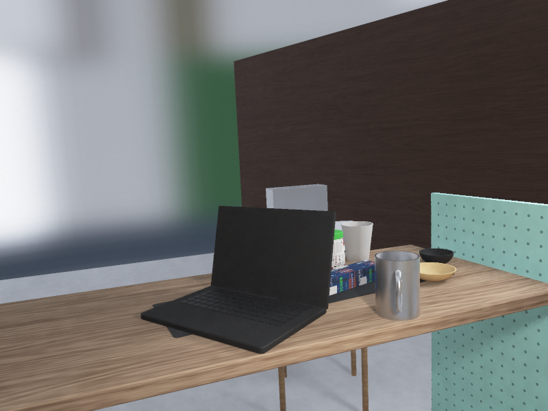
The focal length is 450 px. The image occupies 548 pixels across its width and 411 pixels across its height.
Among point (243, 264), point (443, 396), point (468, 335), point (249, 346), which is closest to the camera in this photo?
point (249, 346)

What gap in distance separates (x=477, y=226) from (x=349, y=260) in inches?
15.12

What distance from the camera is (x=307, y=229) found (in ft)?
3.015

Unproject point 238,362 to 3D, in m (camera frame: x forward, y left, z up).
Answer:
(0.700, 0.056, -0.245)

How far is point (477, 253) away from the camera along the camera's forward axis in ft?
4.256

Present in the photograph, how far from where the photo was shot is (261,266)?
3.206ft

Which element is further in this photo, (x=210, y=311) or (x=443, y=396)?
(x=443, y=396)

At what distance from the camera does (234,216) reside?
103.8cm

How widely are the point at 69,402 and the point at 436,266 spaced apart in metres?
0.848

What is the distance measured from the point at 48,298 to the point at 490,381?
1.222m

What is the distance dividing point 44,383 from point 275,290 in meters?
0.456

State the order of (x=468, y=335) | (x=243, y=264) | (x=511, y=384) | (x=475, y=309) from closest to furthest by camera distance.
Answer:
1. (x=475, y=309)
2. (x=243, y=264)
3. (x=511, y=384)
4. (x=468, y=335)

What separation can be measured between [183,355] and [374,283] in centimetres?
50.7

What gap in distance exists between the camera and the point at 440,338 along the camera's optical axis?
1.482 meters

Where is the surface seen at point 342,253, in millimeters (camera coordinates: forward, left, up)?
(1081, -165, -115)

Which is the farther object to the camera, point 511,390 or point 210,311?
point 511,390

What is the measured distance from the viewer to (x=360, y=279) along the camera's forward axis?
1.036 metres

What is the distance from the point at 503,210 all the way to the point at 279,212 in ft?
2.127

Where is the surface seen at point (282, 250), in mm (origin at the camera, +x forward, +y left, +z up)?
(949, -18, -95)

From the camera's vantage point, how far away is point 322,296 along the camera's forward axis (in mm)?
881

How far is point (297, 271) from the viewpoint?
92.2 centimetres

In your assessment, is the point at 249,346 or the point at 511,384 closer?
the point at 249,346

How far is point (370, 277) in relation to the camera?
1.056m
